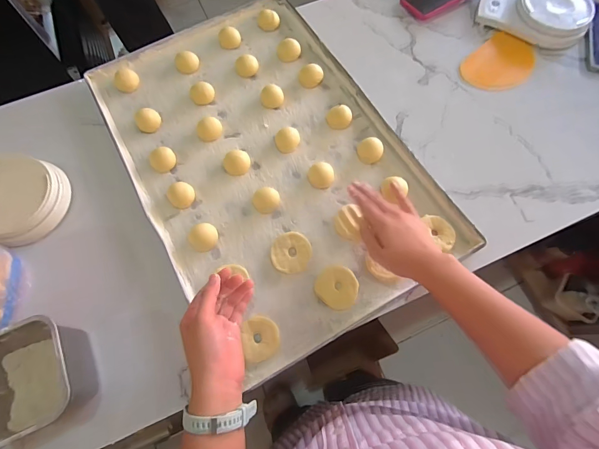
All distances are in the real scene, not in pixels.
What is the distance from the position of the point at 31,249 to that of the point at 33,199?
74mm

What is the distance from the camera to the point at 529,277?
1191 millimetres

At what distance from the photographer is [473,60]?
622 millimetres

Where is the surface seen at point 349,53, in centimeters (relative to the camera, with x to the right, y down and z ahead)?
(9.4, -32.5, 63.4)

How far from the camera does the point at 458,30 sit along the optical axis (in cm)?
65.8

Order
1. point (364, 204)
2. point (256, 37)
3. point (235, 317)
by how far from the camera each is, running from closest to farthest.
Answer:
point (235, 317) < point (364, 204) < point (256, 37)

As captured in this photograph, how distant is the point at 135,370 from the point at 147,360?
0.059ft

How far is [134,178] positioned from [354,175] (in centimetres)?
35.1

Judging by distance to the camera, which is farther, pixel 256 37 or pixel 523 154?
pixel 256 37

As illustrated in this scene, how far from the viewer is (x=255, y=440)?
1.07m

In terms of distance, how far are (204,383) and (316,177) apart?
32.8cm

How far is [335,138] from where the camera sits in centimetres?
56.8

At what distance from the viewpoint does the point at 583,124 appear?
565 mm

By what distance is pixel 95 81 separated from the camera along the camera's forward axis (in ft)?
1.95

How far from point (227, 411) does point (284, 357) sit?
0.12 m

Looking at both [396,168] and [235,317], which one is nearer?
[235,317]

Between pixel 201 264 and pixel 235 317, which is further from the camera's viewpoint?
pixel 201 264

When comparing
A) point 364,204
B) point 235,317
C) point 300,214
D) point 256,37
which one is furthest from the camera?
point 256,37

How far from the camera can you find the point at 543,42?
60.8 centimetres

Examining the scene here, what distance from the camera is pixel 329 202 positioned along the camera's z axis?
53.0 centimetres

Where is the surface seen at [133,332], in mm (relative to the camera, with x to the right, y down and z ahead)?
(-230, 149, 464)

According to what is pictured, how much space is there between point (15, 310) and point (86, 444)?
0.678 ft

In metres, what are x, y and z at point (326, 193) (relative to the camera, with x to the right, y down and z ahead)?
(0.044, -0.049, 0.535)
